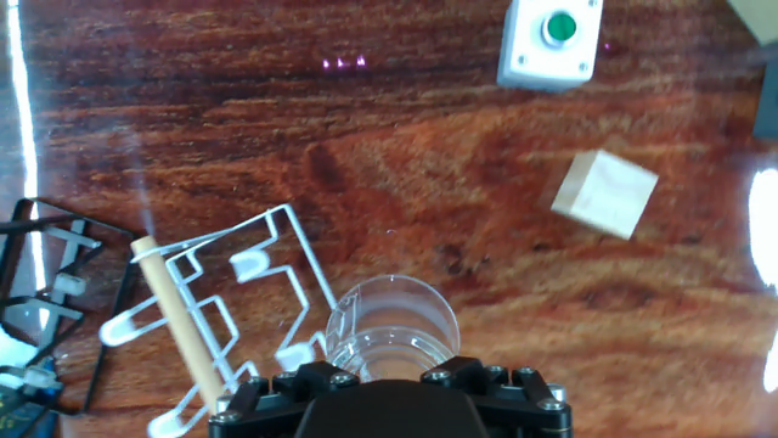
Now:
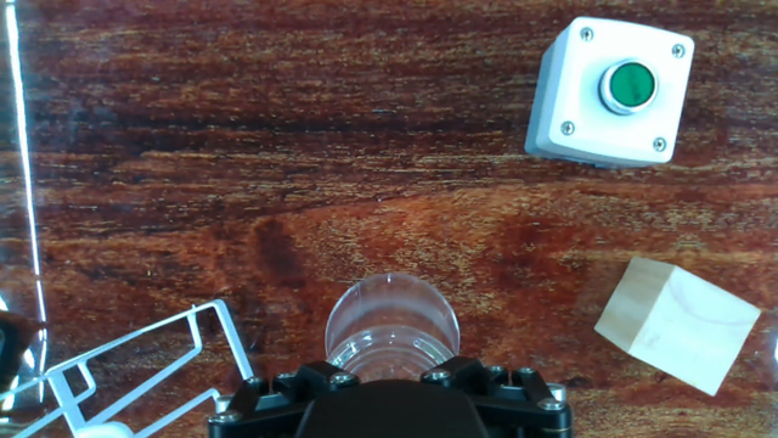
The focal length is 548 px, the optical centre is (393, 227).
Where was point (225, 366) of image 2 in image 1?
[293, 252]
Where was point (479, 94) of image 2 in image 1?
[463, 43]
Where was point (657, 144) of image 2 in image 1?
[581, 66]
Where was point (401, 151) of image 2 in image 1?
[409, 89]
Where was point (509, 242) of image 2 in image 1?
[489, 150]
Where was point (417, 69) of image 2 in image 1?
[417, 28]
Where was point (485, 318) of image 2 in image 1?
[474, 205]
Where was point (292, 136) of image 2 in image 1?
[330, 83]
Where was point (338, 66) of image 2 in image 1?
[360, 29]
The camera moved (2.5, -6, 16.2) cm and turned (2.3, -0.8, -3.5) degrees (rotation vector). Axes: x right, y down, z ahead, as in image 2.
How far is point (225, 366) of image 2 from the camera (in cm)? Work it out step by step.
Same point in image 1: (293, 252)
Lens distortion: small
Without the rotation = (293, 252) rotated by (-2.3, 0.8, 3.5) degrees = (299, 268)
Parallax in y = 268 - 366 = -98 px
Pixels from centre = 268 - 227 = 41 px
Depth = (focal length * move down - pixels from centre * move ahead) / parallax = (548 * (-6) - 41 * 16.2) / (-98) = (-3288 - 664.2) / (-98) = -3952.2 / (-98) = 40.3 cm
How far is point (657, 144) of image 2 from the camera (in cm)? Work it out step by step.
Same point in image 1: (581, 66)
Lens distortion: small
Without the rotation = (581, 66) rotated by (-2.3, 0.8, 3.5) degrees = (596, 101)
Parallax in x = 596 - 657 = -61 px
Pixels from centre = 596 - 393 = 203 px
Depth = (focal length * move right - pixels from centre * move ahead) / parallax = (548 * 2.5 - 203 * 16.2) / (-61) = (1370 - 3288.6) / (-61) = -1918.6 / (-61) = 31.5 cm
